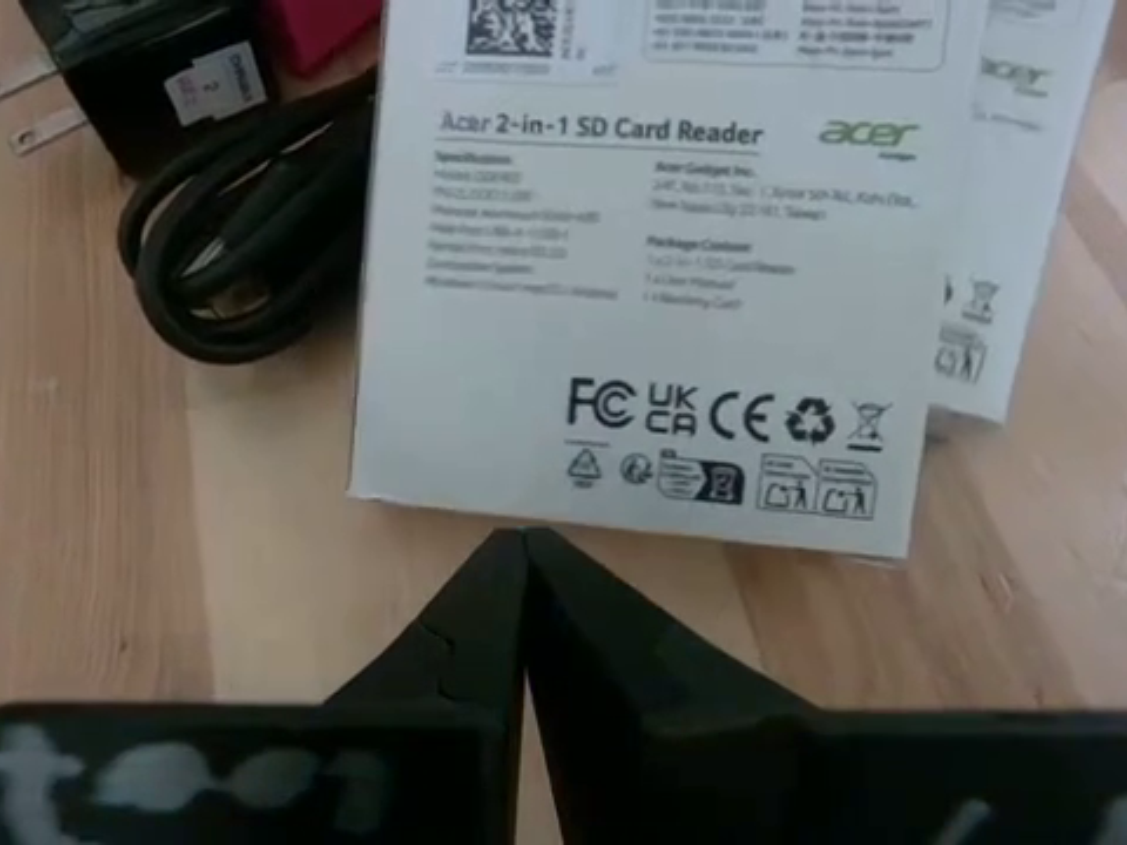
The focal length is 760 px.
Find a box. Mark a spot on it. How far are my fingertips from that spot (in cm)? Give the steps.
Where the fingertips would meet: pixel (531, 563), depth ≈ 11.0 cm
Box: pixel (667, 167), depth ≈ 10.4 cm
Ahead = object depth - fingertip depth = 10.4 - 11.0 = -0.6 cm
Right of the fingertips ≈ 1.8 cm
Down from the fingertips ≈ -5.5 cm
Distance = √(ahead² + right² + down²) = √((-0.6)² + 1.8² + (-5.5)²) = 5.8 cm
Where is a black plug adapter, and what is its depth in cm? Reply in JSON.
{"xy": [151, 57], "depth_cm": 13.8}
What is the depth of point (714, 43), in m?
0.104
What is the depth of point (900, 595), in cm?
12.4
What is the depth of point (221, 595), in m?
0.128
